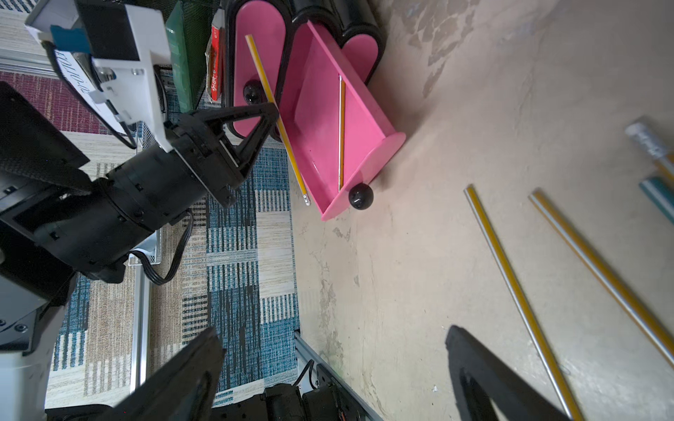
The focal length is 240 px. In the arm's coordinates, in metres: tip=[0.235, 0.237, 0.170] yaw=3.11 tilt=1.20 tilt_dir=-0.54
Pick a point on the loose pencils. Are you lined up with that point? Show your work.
Loose pencils: at (519, 292)
Spot straight below the gripper: (549, 292)
Gap right in the image ≈ -0.017 m
Gap up in the image ≈ -0.005 m
Image right, in the arm's axes = (cos(yaw), sin(yaw)) = (cos(3.11), sin(3.11)) = (-1.000, 0.032)
Image up, in the arm's axes = (-sin(yaw), cos(yaw)) = (-0.032, -1.000)
Move = gap right × image right + gap up × image up = -0.017 × (-1.000, 0.032) + (-0.005) × (-0.032, -1.000) = (0.017, 0.004) m
New position = tip + move = (0.235, 0.237) + (0.017, 0.004) = (0.252, 0.241) m
Distance to move = √(0.017² + 0.004²) = 0.017 m
Lined up (within 0.02 m)? 0.017 < 0.02, so yes
